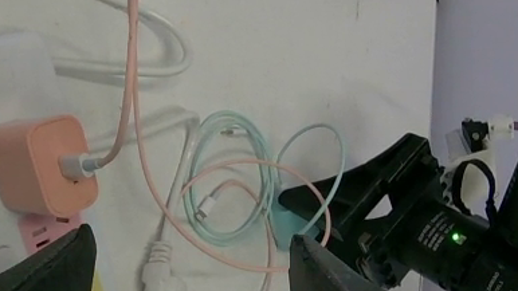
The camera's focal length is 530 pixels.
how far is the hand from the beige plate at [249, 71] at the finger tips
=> There isn't a beige plate in this view.
Check whether the camera can see an orange plug.
=> Yes.
